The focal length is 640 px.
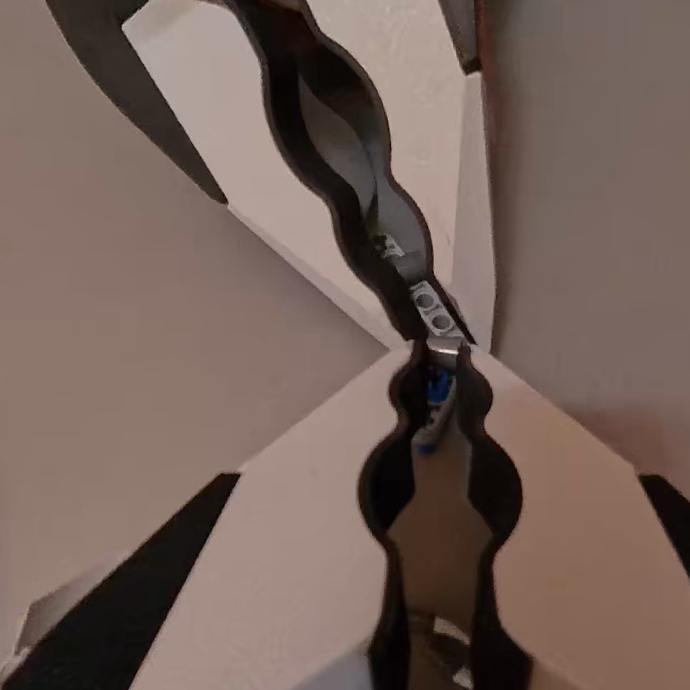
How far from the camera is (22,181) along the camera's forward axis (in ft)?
0.713

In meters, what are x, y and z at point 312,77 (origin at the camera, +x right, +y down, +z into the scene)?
(-0.007, -0.083, 0.220)

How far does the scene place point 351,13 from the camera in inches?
5.45

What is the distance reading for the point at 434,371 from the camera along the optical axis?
0.479ft

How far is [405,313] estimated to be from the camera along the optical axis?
0.163 meters

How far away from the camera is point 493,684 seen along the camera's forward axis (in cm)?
7.1

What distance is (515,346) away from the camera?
0.176 metres

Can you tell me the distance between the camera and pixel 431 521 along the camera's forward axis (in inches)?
6.25

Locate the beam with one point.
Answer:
[430, 304]

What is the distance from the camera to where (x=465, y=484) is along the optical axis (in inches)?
6.36
